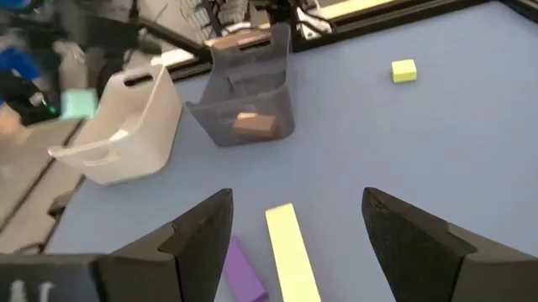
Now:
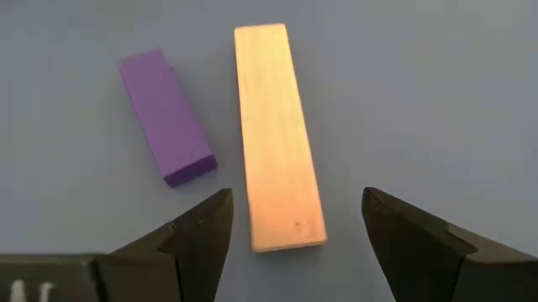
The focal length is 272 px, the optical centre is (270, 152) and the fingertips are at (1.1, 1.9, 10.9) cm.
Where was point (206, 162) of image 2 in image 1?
[263, 296]
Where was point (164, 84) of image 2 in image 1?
[235, 252]
